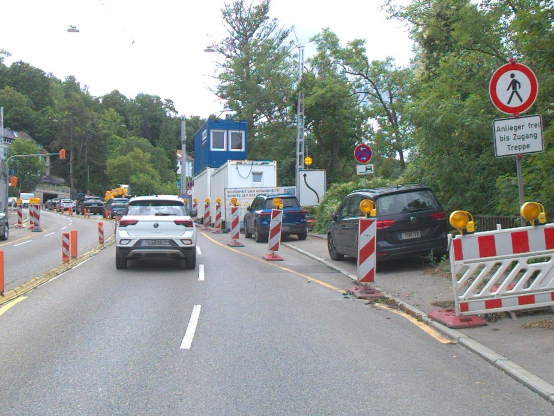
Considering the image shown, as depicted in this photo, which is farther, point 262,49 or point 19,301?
point 262,49

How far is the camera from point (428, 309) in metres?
9.80

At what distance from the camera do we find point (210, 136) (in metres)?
41.4

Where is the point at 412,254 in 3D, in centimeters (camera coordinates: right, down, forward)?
(273, 88, 1411)

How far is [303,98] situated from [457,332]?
1163 inches

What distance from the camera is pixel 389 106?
113 ft

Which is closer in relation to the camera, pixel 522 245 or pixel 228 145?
pixel 522 245

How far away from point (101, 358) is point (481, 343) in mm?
3915

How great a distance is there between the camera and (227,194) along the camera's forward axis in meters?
31.9

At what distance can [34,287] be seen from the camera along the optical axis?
38.0 feet

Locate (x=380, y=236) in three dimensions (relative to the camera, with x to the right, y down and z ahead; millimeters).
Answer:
(1725, 456, 11676)

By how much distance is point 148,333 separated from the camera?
8024 millimetres

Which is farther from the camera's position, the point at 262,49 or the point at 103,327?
the point at 262,49

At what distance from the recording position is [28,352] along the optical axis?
22.8 ft

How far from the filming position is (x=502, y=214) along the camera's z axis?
13946 millimetres

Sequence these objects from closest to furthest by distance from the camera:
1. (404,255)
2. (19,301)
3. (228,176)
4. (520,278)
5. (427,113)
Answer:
(19,301), (520,278), (404,255), (427,113), (228,176)

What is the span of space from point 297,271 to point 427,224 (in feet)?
9.50

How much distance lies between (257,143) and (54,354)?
134 feet

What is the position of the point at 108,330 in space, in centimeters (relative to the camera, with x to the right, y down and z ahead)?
(-199, 138, 810)

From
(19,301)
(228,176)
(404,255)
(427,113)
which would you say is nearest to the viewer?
(19,301)

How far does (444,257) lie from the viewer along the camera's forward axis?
13154 mm

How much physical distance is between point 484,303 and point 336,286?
427cm

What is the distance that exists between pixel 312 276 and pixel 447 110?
509 cm
